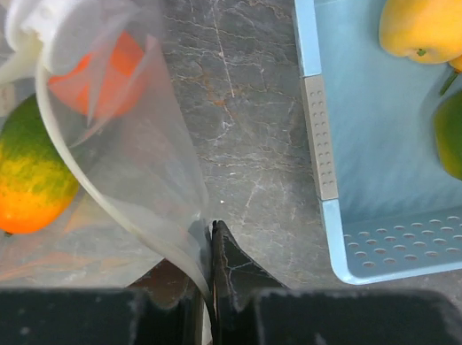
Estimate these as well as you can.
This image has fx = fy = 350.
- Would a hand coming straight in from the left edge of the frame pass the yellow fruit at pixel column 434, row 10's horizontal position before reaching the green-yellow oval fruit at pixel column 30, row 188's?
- no
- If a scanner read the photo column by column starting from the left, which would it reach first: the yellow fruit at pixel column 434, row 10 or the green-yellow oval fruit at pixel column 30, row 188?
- the green-yellow oval fruit
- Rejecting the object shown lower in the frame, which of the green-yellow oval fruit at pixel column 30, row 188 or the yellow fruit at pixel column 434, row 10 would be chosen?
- the yellow fruit
